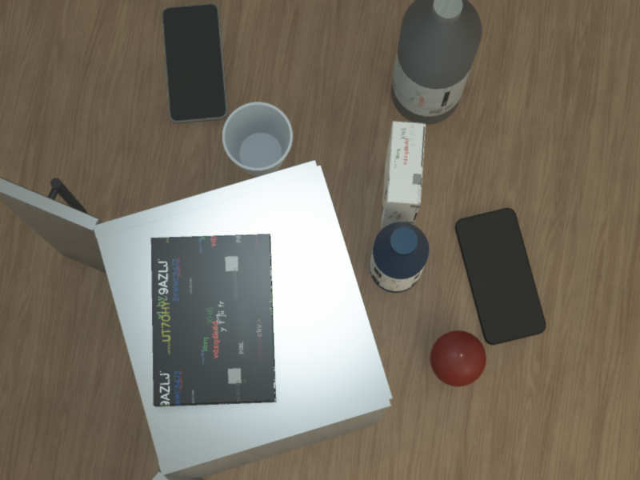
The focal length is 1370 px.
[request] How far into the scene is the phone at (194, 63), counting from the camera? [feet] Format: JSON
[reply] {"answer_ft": 5.6}
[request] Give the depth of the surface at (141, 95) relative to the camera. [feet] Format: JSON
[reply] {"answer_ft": 5.6}
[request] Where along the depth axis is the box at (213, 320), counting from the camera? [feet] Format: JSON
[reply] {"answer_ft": 4.1}
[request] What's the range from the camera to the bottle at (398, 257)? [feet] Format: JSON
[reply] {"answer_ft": 5.0}
